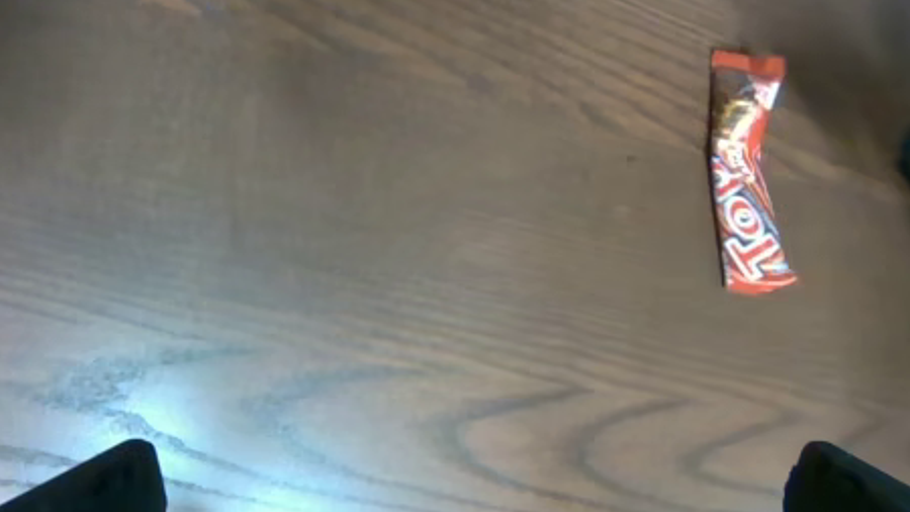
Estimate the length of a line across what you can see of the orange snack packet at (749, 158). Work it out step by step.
Real size ≈ 17.9 cm
Edges: (743, 56), (757, 294)
Apparent size = √((757 − 743)² + (294 − 56)²) = 238 px
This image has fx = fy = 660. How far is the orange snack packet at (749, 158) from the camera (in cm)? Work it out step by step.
Depth = focal length × real size / apparent size = 660 × 17.9 / 238 = 49.6 cm
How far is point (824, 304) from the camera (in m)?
0.520
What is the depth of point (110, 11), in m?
0.360
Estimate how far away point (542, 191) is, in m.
0.442
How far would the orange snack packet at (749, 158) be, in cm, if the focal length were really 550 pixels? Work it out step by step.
Depth = focal length × real size / apparent size = 550 × 17.9 / 238 = 41.4 cm
